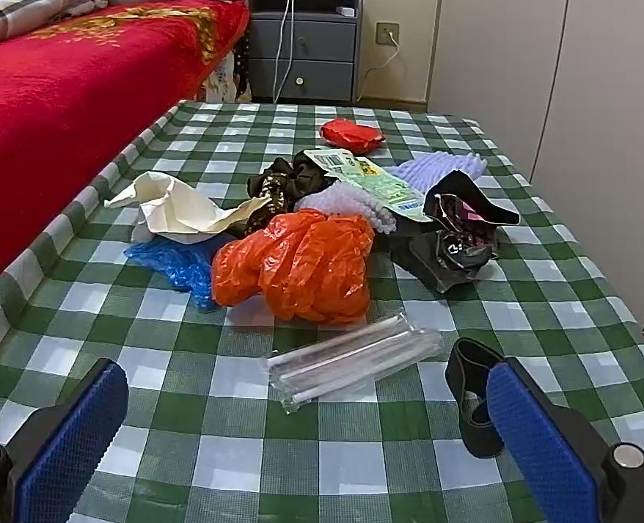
> Find the checked table. Give the pixel, then the depth in millimeters. Answer "none" if you can't see it.
x=251, y=461, 206 mm
> So how far away from us is the surface at x=328, y=0 in this picture? Reply in plain English.
Looks like 1223 mm.
> Work out how far the surface at x=231, y=107 is from the surface at x=276, y=458. Reply in plain English.
About 583 mm, straight-line.
